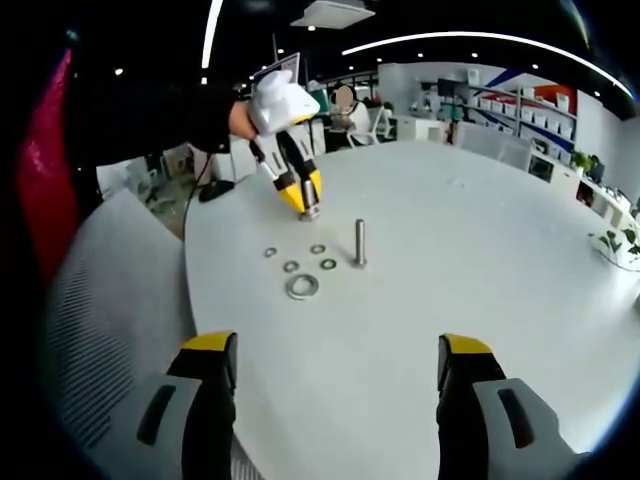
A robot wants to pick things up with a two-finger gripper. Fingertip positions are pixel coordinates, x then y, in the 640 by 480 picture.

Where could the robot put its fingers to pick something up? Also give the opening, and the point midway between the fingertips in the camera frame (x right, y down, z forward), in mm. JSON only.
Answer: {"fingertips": [[344, 248], [375, 242]], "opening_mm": 36, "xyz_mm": [34, 1, 231]}

